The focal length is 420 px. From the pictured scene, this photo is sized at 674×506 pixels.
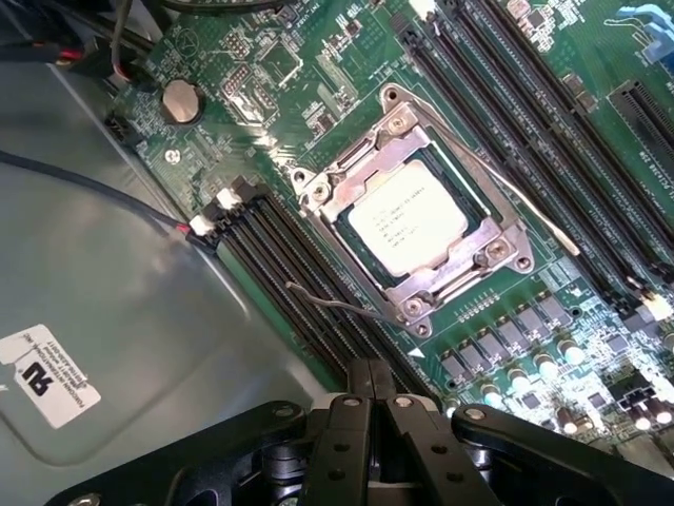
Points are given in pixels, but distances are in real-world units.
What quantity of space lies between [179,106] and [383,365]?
0.514 ft

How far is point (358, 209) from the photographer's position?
0.619ft

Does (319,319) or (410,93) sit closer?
(410,93)

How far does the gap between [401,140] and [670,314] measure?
0.443 ft

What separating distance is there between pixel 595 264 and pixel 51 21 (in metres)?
0.30

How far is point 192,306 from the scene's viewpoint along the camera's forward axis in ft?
0.61

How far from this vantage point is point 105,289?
6.13 inches

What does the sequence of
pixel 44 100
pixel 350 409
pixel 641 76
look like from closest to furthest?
pixel 350 409
pixel 641 76
pixel 44 100

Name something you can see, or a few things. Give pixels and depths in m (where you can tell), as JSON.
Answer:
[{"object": "cpu", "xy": [407, 218], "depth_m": 0.184}, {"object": "motherboard", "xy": [548, 348], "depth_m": 0.189}, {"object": "thin wire lever", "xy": [337, 304]}, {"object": "round coin battery", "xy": [180, 102], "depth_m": 0.201}]

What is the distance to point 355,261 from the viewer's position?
199mm

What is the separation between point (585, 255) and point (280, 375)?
15.0cm

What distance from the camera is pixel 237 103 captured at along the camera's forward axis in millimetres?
199

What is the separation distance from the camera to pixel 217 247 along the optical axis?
217 mm

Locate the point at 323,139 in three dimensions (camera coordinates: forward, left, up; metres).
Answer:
(0.193, 0.006, 0.055)

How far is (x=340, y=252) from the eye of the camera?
0.20 meters

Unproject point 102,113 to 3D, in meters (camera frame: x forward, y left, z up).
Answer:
(0.215, 0.123, 0.076)

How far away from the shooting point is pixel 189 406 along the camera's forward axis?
0.15 meters

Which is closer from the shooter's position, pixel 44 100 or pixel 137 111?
pixel 44 100
